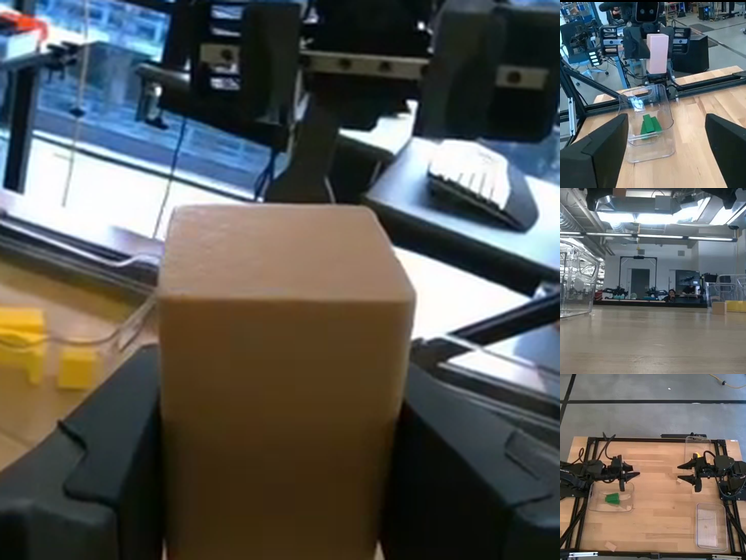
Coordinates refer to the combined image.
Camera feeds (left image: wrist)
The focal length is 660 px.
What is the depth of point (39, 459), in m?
0.07
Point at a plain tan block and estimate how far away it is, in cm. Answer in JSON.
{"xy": [276, 385], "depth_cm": 7.8}
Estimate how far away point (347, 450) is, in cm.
8.2
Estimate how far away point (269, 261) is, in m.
0.08
